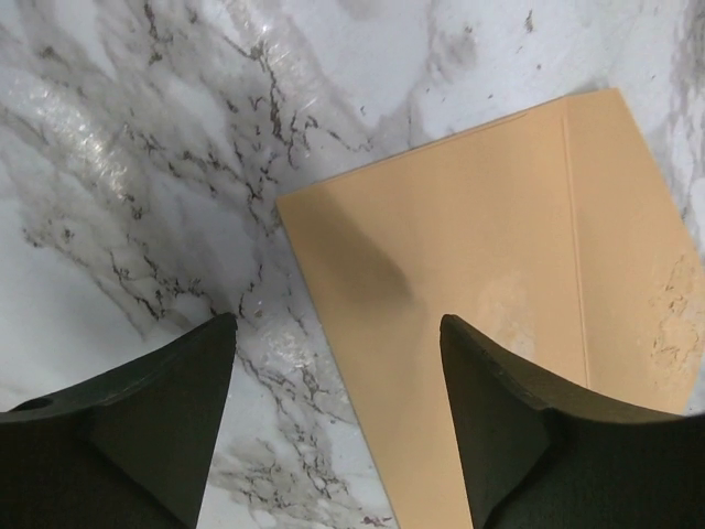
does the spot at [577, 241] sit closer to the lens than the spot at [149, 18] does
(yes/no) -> No
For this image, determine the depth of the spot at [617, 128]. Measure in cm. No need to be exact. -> Roughly 17 cm
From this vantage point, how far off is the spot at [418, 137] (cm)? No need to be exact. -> Roughly 15 cm
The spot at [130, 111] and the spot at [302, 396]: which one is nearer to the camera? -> The spot at [130, 111]
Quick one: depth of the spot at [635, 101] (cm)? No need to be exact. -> Roughly 16 cm
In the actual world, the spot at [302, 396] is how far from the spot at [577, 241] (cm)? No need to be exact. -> Roughly 13 cm
